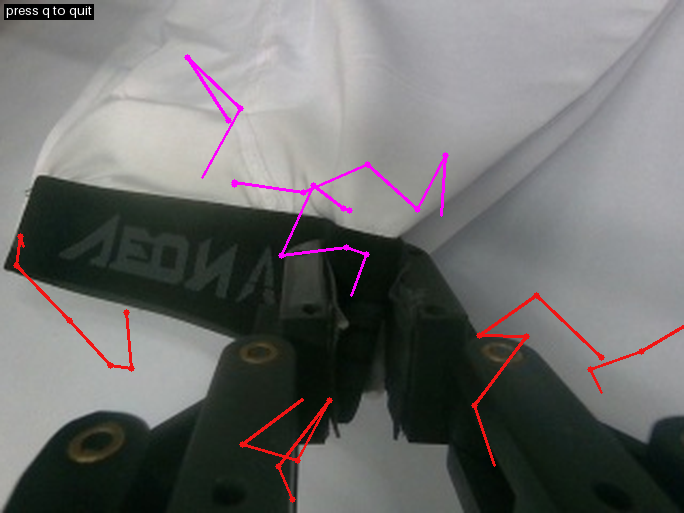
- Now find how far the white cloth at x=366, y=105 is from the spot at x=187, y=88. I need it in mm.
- 82 millimeters.
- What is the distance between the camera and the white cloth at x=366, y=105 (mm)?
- 162 millimeters.
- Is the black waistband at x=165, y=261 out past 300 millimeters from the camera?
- No.
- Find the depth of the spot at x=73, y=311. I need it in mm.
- 172 millimeters.
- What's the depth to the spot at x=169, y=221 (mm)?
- 150 millimeters.
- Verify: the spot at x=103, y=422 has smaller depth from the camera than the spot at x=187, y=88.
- Yes.
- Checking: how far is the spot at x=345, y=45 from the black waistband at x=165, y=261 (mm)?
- 104 millimeters.
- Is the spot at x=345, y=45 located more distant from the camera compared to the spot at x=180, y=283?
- Yes.
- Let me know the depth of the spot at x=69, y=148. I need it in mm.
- 190 millimeters.
